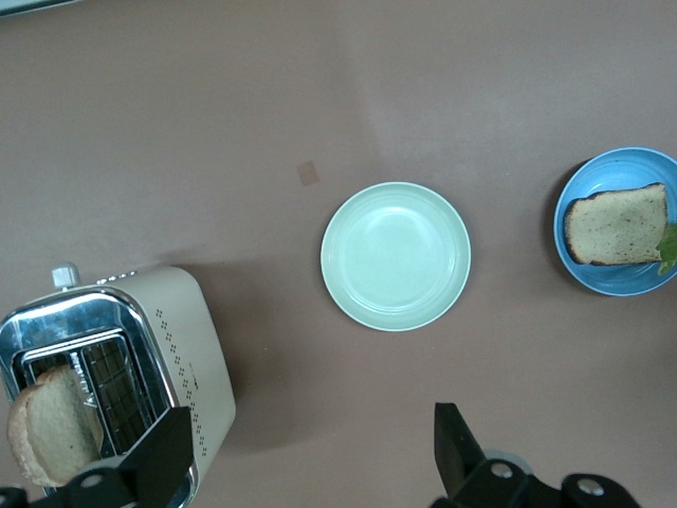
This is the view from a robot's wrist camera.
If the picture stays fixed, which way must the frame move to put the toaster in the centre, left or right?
left
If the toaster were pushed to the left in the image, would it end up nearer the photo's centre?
no
